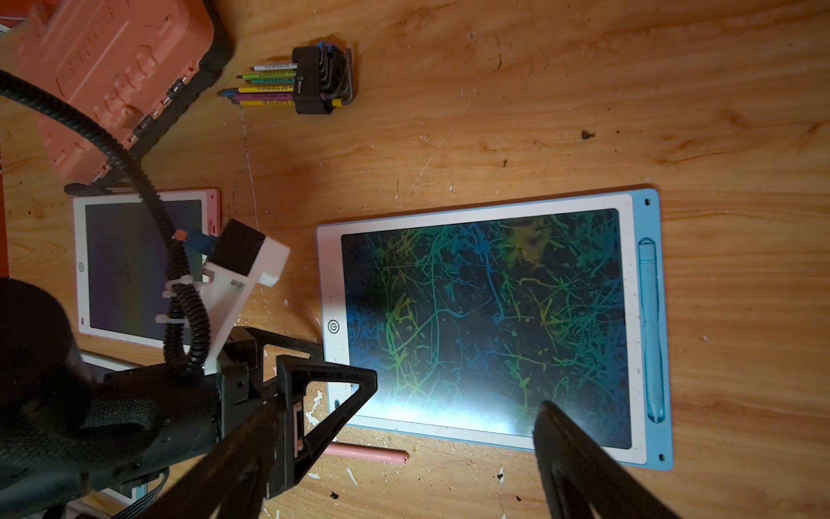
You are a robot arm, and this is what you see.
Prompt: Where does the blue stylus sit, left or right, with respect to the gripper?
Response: right

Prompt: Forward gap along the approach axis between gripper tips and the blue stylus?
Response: 10.3 centimetres

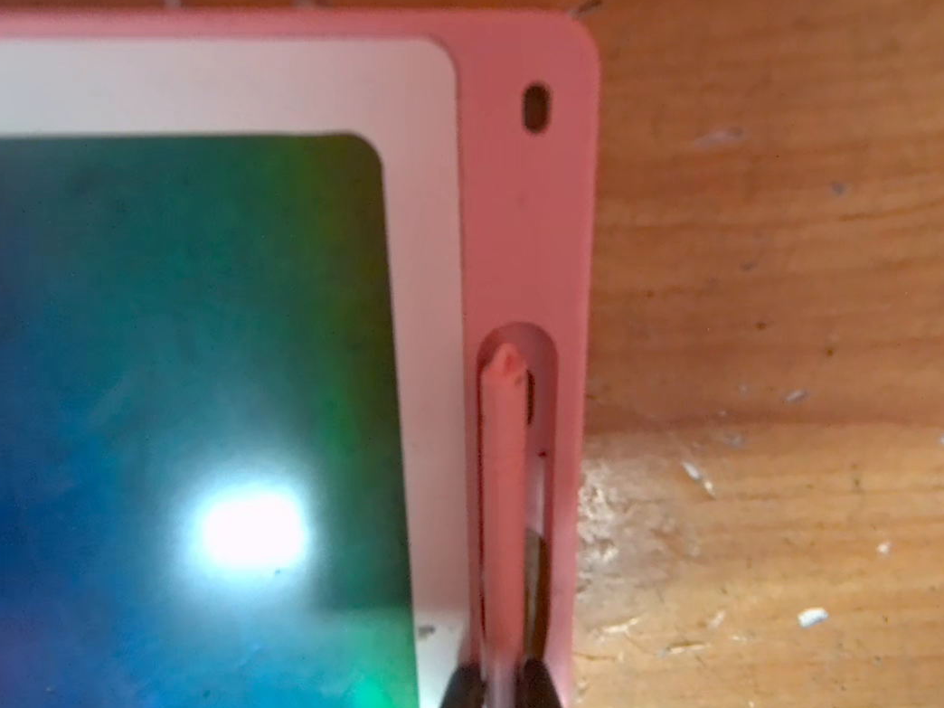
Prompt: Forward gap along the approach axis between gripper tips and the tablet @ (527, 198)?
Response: 0.7 centimetres

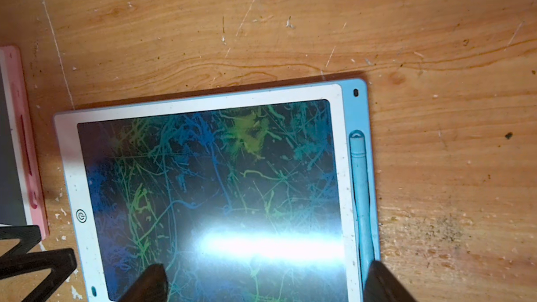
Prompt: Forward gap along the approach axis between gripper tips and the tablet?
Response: 12.3 centimetres

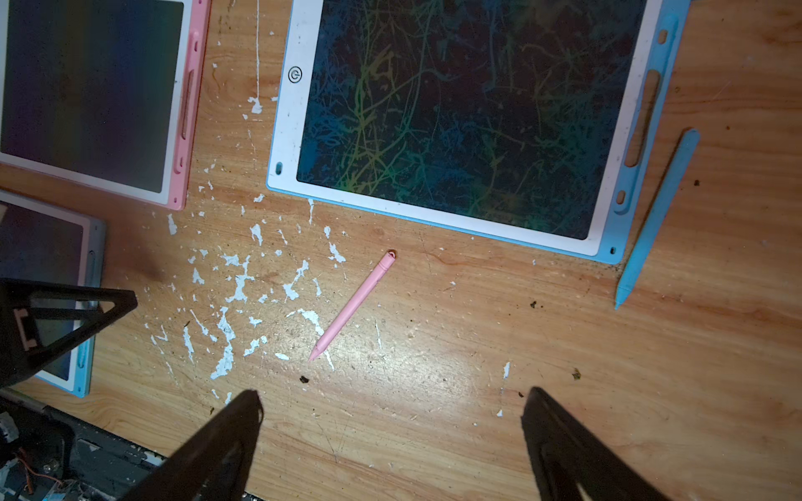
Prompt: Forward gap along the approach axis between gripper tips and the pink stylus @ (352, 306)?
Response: 12.9 centimetres

